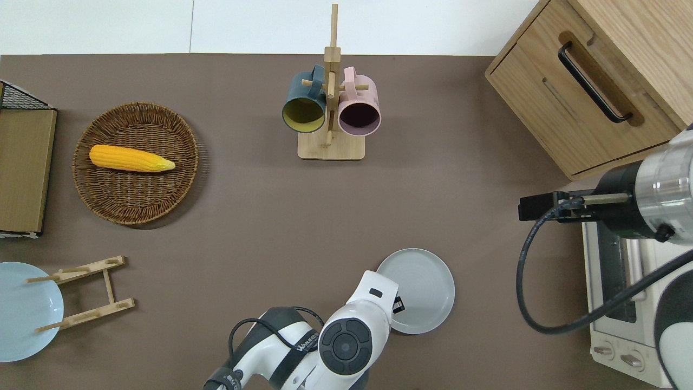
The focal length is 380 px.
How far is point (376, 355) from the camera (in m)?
0.493
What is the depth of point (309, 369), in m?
0.519
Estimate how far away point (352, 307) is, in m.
0.534
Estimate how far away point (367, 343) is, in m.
0.481
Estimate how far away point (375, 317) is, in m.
0.536
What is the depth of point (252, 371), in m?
0.503
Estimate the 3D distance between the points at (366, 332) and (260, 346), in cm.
15.3
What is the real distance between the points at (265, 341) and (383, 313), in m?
0.187
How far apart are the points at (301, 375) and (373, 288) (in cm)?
18.1
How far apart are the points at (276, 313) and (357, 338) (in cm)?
14.1
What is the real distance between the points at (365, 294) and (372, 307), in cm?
3.7
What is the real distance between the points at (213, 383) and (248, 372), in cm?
4.8
